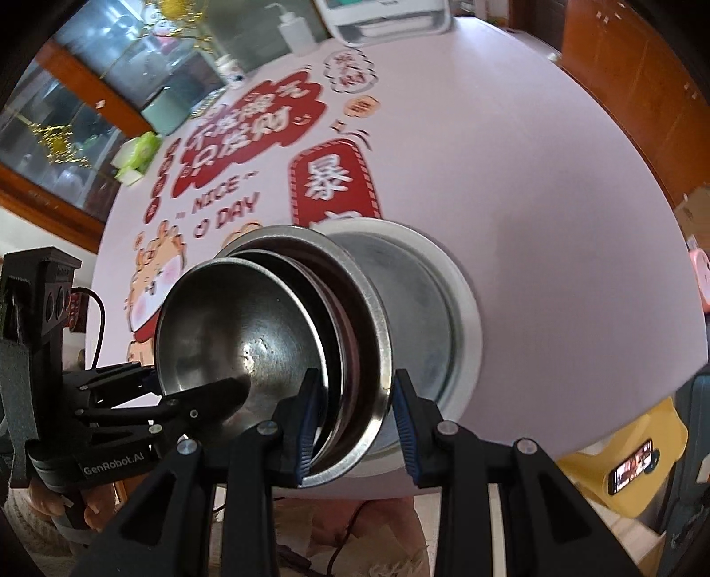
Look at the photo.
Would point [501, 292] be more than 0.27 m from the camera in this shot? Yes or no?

no

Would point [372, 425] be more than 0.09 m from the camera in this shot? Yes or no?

yes

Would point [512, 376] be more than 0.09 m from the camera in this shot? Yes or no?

yes

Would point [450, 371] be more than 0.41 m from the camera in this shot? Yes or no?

no

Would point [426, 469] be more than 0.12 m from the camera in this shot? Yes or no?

no

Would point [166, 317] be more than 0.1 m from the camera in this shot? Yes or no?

yes

